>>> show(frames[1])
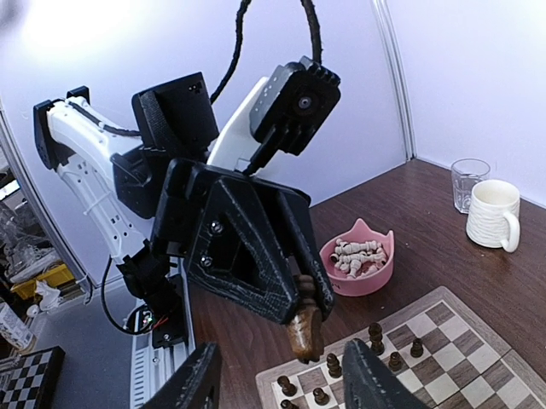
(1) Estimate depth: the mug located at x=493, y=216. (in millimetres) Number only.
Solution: 376
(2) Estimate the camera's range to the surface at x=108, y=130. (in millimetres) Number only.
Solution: 297
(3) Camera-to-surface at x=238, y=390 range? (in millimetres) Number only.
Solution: 333
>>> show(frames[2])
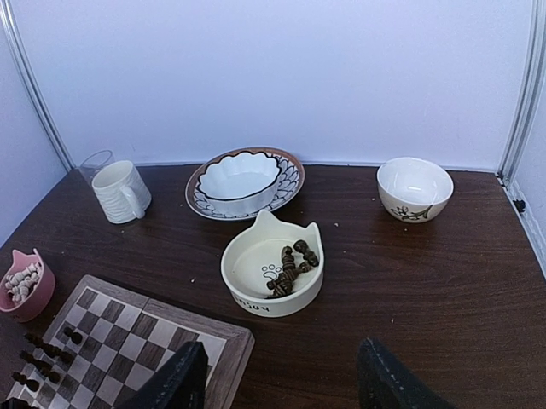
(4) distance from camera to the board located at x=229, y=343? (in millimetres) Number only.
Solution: 282
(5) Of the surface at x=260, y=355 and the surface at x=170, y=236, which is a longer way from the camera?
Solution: surface at x=170, y=236
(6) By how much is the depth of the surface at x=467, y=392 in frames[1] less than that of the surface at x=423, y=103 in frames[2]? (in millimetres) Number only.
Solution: 252
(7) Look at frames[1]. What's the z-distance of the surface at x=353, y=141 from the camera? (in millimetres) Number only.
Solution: 770
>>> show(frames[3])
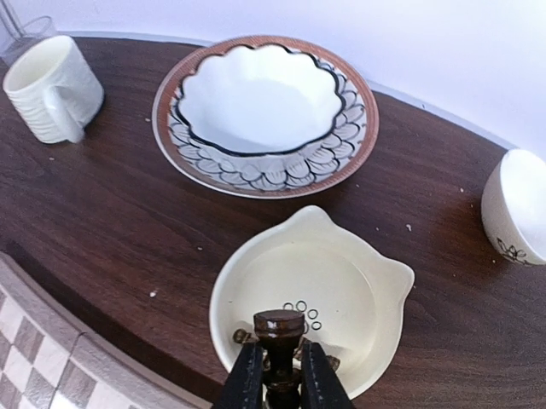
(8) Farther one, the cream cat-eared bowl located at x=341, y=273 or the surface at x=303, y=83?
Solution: surface at x=303, y=83
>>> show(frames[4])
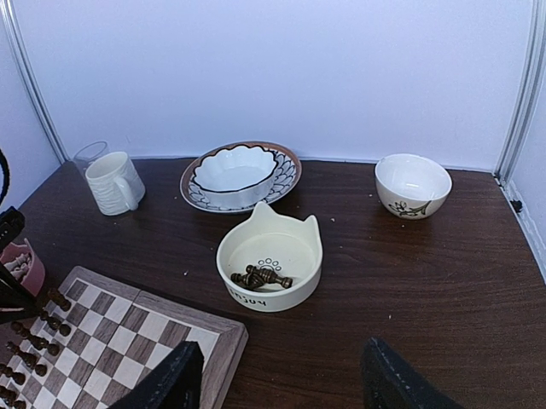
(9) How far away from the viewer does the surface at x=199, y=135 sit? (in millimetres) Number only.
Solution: 612
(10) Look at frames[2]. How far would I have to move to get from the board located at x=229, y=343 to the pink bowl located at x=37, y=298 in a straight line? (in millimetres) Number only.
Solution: 344
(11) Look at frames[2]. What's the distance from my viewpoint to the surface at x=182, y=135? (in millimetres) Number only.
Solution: 621
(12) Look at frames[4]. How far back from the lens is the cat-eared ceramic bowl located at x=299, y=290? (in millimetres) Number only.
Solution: 303
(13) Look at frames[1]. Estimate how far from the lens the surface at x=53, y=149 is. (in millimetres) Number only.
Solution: 344
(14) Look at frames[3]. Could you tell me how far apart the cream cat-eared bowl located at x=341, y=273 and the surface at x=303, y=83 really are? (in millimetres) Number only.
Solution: 178
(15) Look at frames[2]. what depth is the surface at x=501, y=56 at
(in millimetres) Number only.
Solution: 364
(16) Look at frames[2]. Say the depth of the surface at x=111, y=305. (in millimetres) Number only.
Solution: 329
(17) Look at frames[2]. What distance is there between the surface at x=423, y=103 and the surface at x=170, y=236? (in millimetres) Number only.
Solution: 508
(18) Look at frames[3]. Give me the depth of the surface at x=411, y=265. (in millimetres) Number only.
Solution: 228
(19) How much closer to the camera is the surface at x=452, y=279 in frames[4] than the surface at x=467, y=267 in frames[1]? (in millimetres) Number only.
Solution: 73
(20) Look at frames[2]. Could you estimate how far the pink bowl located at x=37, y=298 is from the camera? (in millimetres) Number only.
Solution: 339
